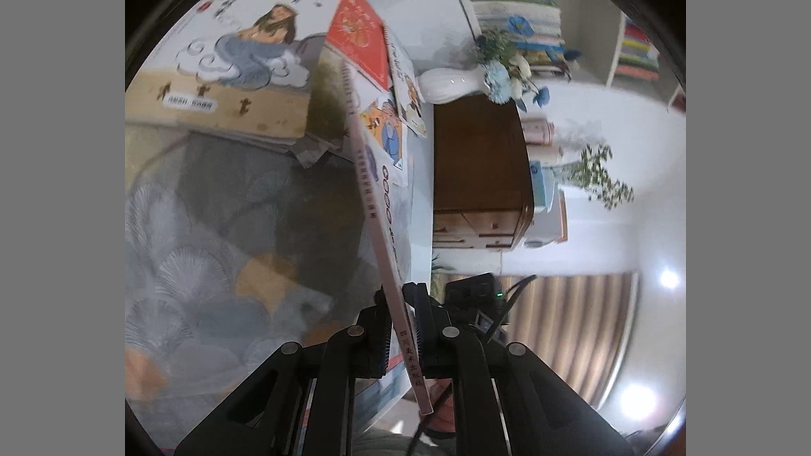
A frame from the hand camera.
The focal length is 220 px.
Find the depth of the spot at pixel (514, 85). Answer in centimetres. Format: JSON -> {"answer_cm": 35}
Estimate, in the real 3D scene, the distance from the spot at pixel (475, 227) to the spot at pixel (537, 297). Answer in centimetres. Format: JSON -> {"answer_cm": 123}
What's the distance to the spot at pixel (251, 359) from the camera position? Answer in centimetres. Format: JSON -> {"answer_cm": 11}
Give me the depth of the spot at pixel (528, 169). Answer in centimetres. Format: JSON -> {"answer_cm": 41}
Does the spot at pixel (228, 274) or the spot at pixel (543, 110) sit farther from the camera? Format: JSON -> {"answer": "spot at pixel (543, 110)"}
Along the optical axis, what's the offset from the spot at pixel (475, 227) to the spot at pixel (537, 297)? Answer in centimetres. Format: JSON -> {"answer_cm": 75}
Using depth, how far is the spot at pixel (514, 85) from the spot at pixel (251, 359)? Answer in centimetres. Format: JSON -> {"answer_cm": 61}
